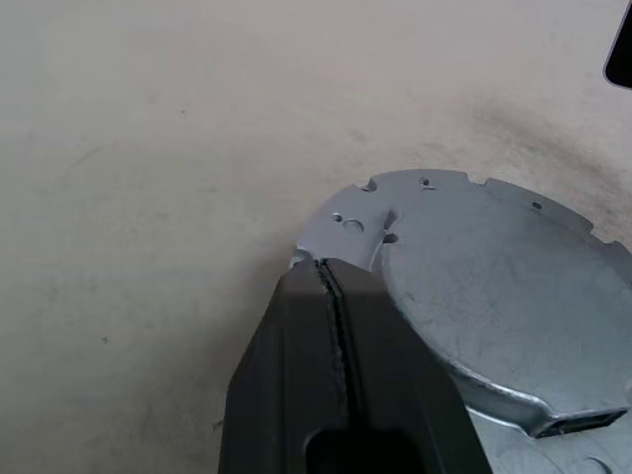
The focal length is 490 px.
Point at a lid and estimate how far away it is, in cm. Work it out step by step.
Pixel: (512, 293)
Edges: (366, 182), (629, 395)
Apparent span = √((629 − 366)² + (395 − 182)²) = 338 px
Actual span ≈ 7.1 cm
Distance from the camera = focal length × actual span / apparent span = 490 × 7.1 / 338 = 10.3 cm
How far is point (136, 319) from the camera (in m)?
0.13
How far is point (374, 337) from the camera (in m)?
0.07
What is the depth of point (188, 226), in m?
0.15
